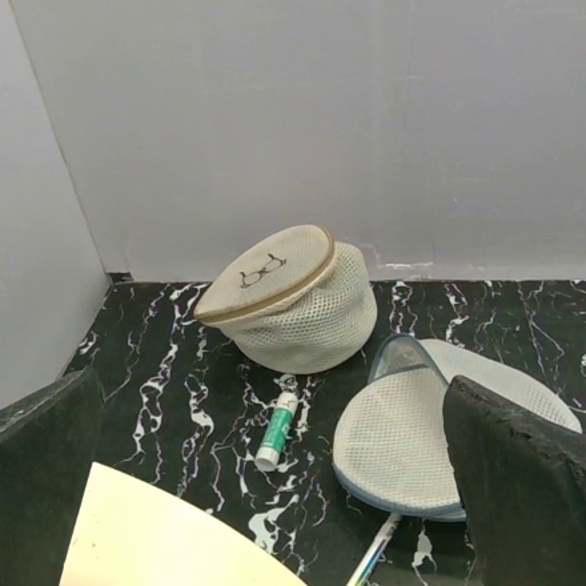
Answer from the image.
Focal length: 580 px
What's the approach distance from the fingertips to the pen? Approx. 1.5 in.
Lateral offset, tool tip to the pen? Right by 2.3 in.
